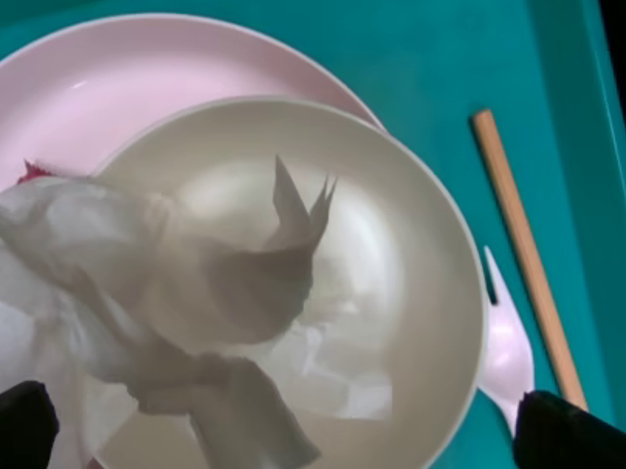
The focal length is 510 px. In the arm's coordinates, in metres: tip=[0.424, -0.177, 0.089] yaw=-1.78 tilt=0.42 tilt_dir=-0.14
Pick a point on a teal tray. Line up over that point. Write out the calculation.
Teal tray: at (456, 34)
Spot straight below the gripper: (289, 326)
Gap right in the picture ≈ 0.057 m
Gap up in the picture ≈ 0.101 m
Picture right, in the arm's axes = (cos(yaw), sin(yaw)) = (cos(-1.78), sin(-1.78)) = (-0.208, -0.978)
Picture up, in the arm's axes = (-sin(yaw), cos(yaw)) = (0.978, -0.208)
Move = gap right × picture right + gap up × picture up = 0.057 × (-0.208, -0.978) + 0.101 × (0.978, -0.208) = (0.087, -0.077) m
Goal = tip + move = (0.424, -0.177) + (0.087, -0.077) = (0.511, -0.254) m
Length of the move = √(0.087² + (-0.077)²) = 0.116 m
Already lined up (within 0.02 m)? 0.116 ≥ 0.02, so no
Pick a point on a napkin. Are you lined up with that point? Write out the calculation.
Napkin: at (62, 268)
Spot straight below the gripper: (289, 326)
Gap right in the picture ≈ -0.060 m
Gap up in the picture ≈ 0.022 m
Picture right, in the arm's axes = (cos(yaw), sin(yaw)) = (cos(-1.78), sin(-1.78)) = (-0.208, -0.978)
Picture up, in the arm's axes = (-sin(yaw), cos(yaw)) = (0.978, -0.208)
Move = gap right × picture right + gap up × picture up = -0.060 × (-0.208, -0.978) + 0.022 × (0.978, -0.208) = (0.034, 0.054) m
Goal = tip + move = (0.424, -0.177) + (0.034, 0.054) = (0.458, -0.123) m
Length of the move = √(0.034² + 0.054²) = 0.064 m
Lined up (within 0.02 m)? 0.064 ≥ 0.02, so no
